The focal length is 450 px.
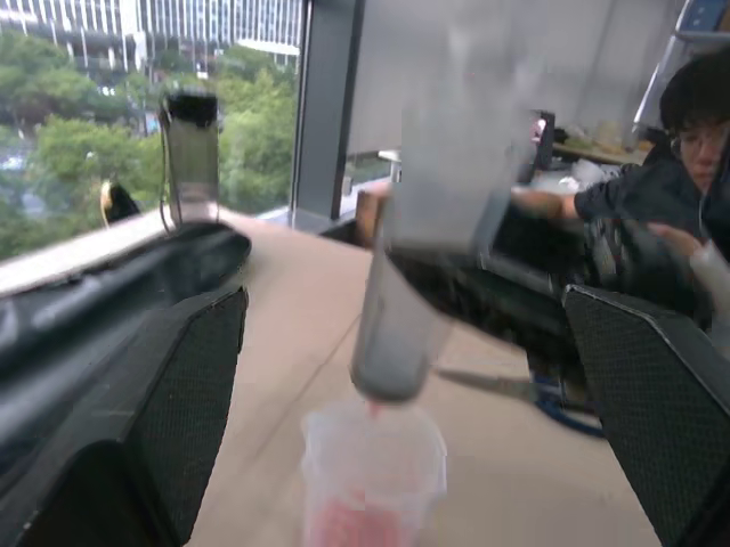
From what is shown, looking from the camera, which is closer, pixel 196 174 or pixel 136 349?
pixel 136 349

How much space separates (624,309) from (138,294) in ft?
1.420

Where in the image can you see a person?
[684,148]

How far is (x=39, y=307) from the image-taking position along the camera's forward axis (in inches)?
15.25

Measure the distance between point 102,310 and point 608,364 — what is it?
0.417 meters

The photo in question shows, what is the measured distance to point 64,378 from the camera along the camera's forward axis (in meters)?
0.331

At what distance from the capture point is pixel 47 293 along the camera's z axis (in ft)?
1.357

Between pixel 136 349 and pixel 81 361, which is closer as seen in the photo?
pixel 136 349

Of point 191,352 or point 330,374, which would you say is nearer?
point 191,352

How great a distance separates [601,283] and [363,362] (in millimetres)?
98

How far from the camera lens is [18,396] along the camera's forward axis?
0.309m

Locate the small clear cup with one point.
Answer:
(372, 473)

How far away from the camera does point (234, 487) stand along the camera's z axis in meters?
0.302

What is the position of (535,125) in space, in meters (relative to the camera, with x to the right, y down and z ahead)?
(0.050, -0.046, 0.135)

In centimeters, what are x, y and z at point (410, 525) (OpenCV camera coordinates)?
(2.3, 13.1, 24.2)

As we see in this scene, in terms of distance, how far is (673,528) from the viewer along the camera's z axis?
0.222ft

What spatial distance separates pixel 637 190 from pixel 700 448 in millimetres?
1019

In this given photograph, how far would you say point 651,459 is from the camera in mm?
73

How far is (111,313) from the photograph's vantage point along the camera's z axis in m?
0.399
